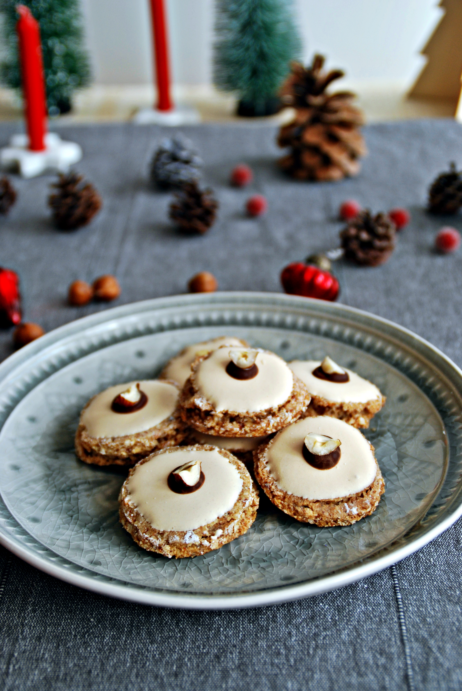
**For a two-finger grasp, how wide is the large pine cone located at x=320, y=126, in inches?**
Just about 2.7 in.

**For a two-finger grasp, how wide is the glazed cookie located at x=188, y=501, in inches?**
Just about 2.0 in.

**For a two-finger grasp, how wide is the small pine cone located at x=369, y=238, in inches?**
Just about 1.6 in.

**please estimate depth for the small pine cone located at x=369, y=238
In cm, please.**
The camera is 58.6 cm from the small pine cone located at x=369, y=238.

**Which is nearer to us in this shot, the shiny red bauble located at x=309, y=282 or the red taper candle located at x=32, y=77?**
Looks like the shiny red bauble.

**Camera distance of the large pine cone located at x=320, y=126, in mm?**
It's roughly 686 mm from the lens.

